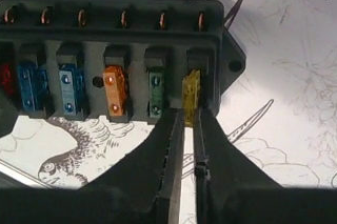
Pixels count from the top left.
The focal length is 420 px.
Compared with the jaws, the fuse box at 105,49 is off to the left.
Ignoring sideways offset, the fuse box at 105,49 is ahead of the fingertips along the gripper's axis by 2 centimetres.
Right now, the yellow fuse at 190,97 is 1 centimetre from the gripper tips.
